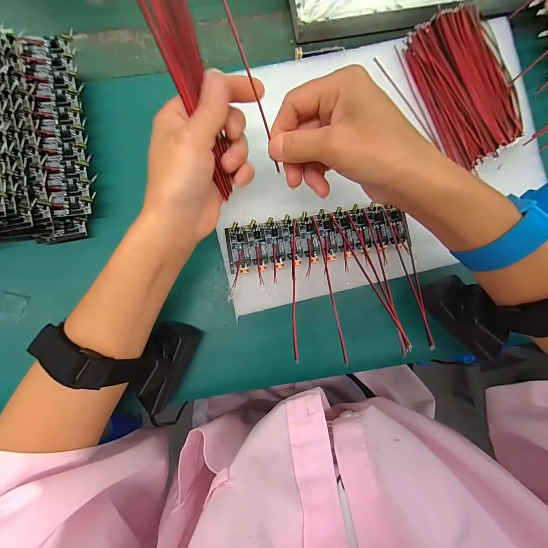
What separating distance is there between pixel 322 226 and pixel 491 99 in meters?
0.189

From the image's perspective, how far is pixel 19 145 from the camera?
0.695ft

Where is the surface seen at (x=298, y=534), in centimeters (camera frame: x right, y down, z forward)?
(1.4, 15.3, 15.8)

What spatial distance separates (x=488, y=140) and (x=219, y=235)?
0.256 m

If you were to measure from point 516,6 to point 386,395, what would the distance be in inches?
17.59

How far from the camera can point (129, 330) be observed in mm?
182

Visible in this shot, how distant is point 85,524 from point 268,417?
0.124m

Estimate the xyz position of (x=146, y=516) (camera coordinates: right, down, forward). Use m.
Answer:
(-0.102, 0.193, 0.212)

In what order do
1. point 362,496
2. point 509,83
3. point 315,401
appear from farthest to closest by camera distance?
point 509,83 → point 315,401 → point 362,496

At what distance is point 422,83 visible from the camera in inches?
10.09

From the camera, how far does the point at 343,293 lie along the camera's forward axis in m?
0.254

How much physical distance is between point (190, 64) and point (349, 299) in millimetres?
214

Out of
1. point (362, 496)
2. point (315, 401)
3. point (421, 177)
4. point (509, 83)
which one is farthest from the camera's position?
point (509, 83)

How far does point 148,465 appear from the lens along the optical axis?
0.208 m

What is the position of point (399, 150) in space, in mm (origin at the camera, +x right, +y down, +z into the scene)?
(65, -65, 143)

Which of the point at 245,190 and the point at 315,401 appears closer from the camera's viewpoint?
the point at 315,401

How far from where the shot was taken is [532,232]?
0.150 meters

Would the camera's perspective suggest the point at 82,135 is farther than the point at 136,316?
Yes

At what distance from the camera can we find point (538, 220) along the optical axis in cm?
14.9

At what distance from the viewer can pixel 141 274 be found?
17.1cm

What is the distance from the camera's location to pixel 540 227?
149 millimetres

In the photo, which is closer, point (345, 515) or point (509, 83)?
point (345, 515)

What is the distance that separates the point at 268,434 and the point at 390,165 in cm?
19.8
